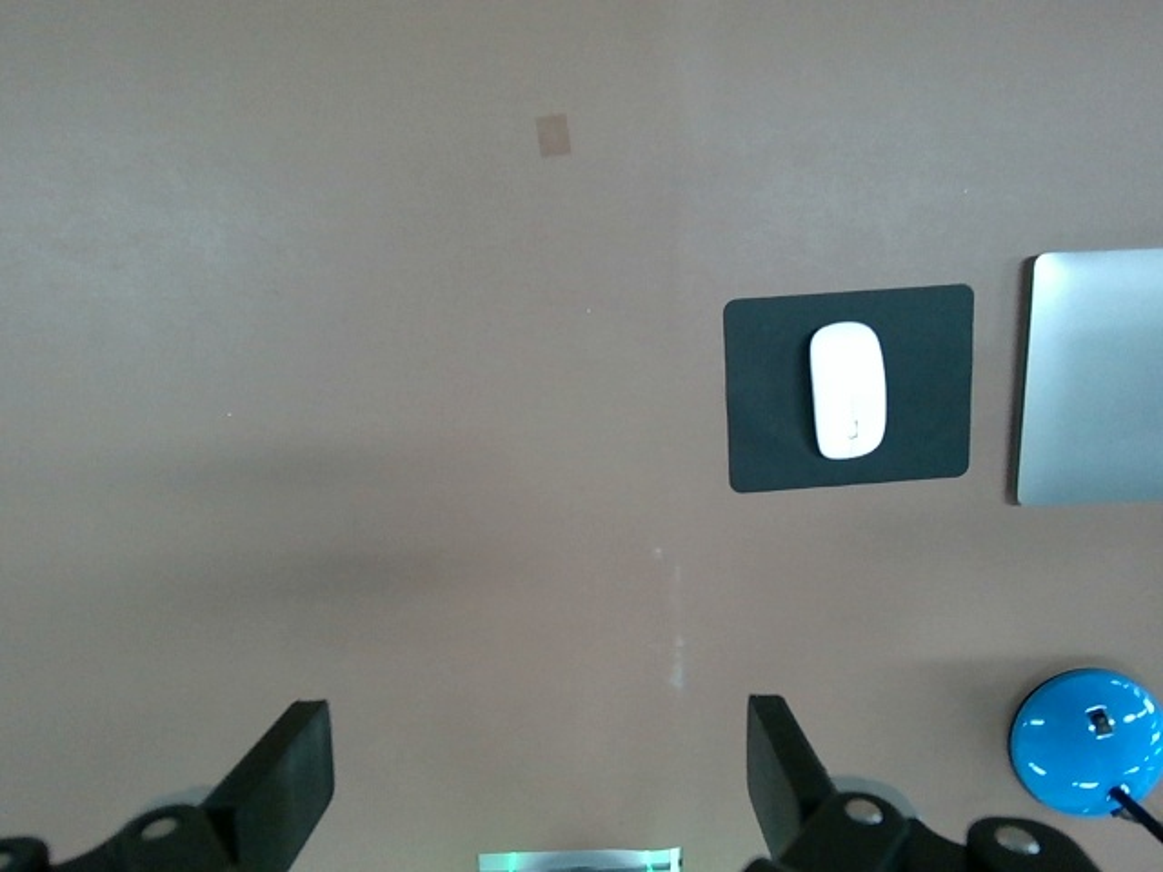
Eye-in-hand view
**Question:** Does the white mouse at (x=849, y=398) measure less than 4 inches from side to side?
**Answer:** yep

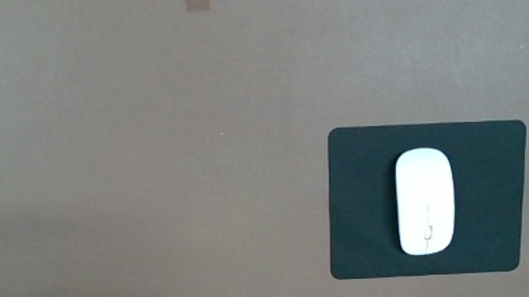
**Question:** Does the mouse at (x=423, y=175) measure less than 3.8 inches from side to side?
**Answer:** yep

